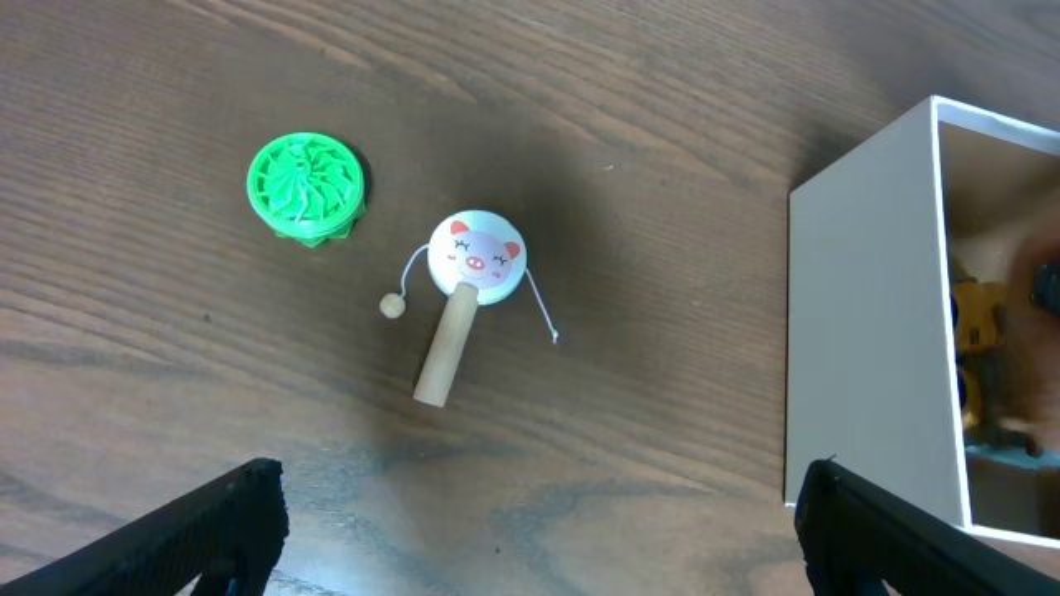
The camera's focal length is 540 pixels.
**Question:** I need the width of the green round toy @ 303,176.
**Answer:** 51 millimetres

